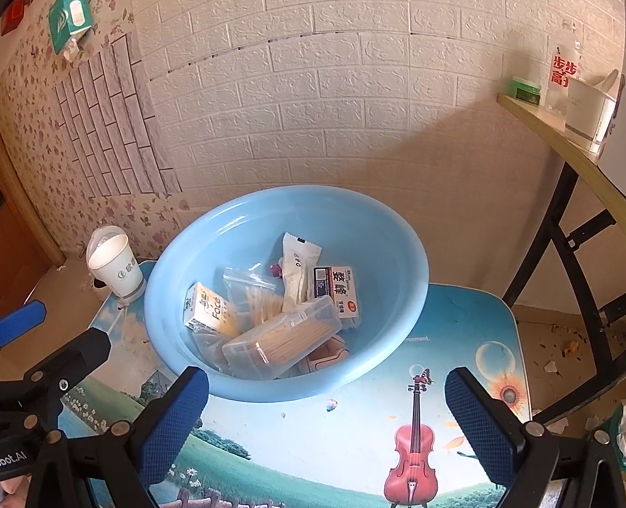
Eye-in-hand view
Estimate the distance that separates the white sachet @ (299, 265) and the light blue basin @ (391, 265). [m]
0.110

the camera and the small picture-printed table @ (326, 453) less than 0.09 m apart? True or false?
False.

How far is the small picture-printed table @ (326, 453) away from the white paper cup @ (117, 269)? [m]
0.341

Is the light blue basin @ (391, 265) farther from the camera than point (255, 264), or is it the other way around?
point (255, 264)

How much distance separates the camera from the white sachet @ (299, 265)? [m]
0.326

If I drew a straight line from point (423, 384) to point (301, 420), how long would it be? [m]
0.119

